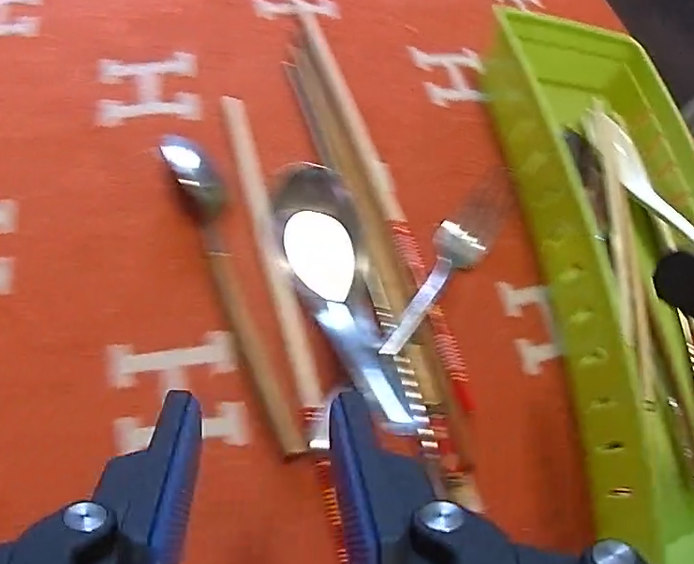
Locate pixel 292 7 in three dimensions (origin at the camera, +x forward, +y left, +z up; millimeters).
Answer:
(314, 29, 162)

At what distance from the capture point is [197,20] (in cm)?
29.1

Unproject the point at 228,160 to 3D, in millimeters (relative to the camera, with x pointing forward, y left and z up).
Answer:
(259, 55, 56)

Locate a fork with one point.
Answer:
(437, 276)

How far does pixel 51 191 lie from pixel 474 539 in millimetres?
226

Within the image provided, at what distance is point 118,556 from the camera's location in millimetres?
70

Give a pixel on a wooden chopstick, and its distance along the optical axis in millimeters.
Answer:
(282, 289), 237 millimeters

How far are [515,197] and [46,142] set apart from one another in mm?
239

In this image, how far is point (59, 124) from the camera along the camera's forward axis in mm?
243

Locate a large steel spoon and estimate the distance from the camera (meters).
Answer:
[325, 262], 0.246 meters

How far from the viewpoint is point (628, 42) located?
0.33 m

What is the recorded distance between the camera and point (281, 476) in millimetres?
211

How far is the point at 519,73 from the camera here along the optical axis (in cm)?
28.5

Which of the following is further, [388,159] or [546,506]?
[388,159]

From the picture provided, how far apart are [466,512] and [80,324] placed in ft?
0.59

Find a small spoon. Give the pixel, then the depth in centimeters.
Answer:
(194, 183), 23.7 centimeters

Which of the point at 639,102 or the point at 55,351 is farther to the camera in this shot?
the point at 639,102

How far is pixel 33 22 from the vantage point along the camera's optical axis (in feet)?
0.86

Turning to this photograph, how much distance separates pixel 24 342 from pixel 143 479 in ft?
0.49

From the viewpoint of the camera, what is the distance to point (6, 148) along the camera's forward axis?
0.23 meters

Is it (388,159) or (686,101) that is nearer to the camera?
(388,159)
